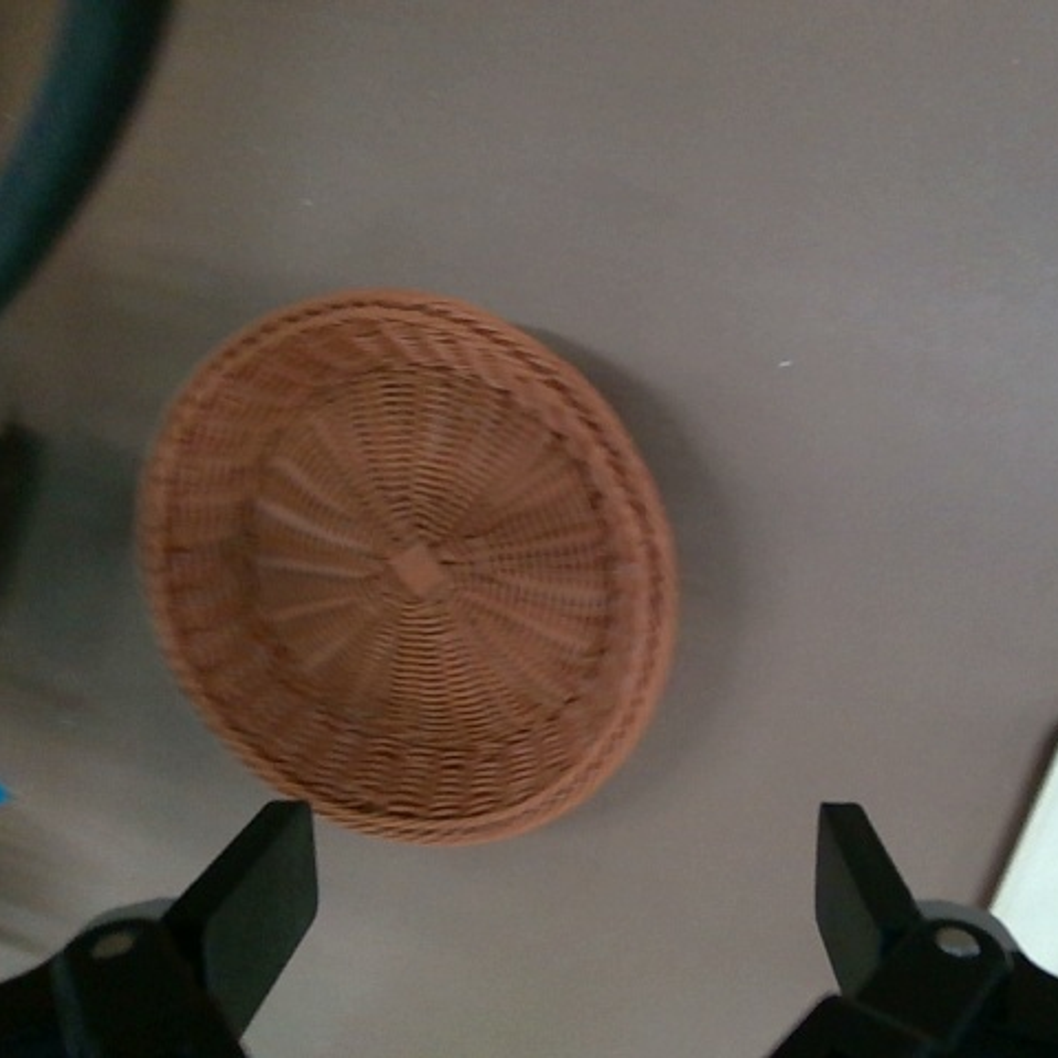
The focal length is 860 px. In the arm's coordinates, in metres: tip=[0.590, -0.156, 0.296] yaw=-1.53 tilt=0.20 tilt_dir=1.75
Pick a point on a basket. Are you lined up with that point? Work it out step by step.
Basket: at (411, 594)
Spot straight below the gripper: (720, 531)
Offset right in the picture ~ -0.172 m
Offset up in the picture ~ -0.037 m
Picture right, in the arm's axes = (cos(yaw), sin(yaw)) = (cos(-1.53), sin(-1.53)) = (0.041, -0.999)
Picture up, in the arm's axes = (-sin(yaw), cos(yaw)) = (0.999, 0.041)
Move = offset right * picture right + offset up * picture up = -0.172 * (0.041, -0.999) + (-0.037) * (0.999, 0.041) = (-0.044, 0.170) m
Target = tip + move = (0.590, -0.156) + (-0.044, 0.170) = (0.546, 0.014) m
Distance to move = sqrt((-0.044)**2 + 0.170**2) = 0.176 m
Lined up (within 0.02 m)? 0.176 >= 0.02, so no
